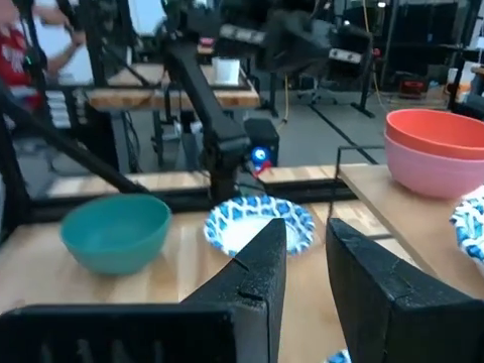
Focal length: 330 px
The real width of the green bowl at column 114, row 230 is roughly 5.7 inches.
